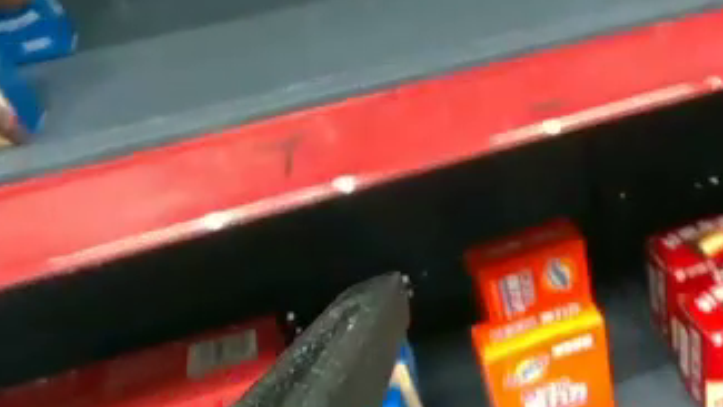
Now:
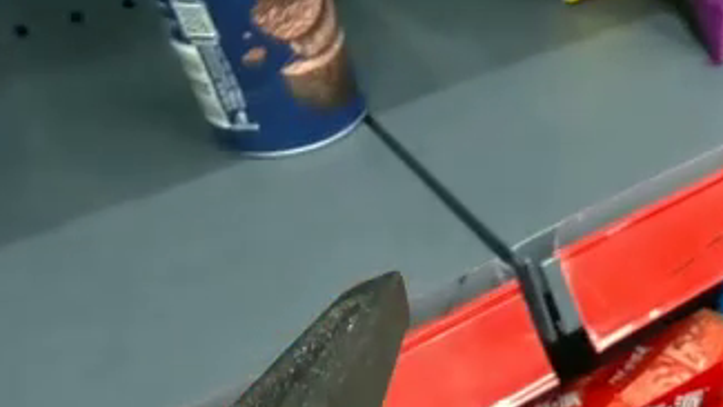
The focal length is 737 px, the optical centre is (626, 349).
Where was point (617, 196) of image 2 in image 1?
out of view
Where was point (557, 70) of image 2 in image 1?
out of view
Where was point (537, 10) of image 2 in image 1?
out of view
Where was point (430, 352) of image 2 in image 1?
[689, 33]
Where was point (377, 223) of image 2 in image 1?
out of view
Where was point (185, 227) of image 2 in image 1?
out of view
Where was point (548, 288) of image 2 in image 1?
out of view
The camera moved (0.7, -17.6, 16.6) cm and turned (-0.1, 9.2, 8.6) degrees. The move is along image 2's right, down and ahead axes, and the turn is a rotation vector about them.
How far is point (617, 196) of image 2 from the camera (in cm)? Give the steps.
In image 1: out of view, so can't triangulate
Estimated depth ≈ 27.4 cm
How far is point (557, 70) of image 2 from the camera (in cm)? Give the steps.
In image 1: out of view, so can't triangulate
Estimated depth ≈ 34.5 cm
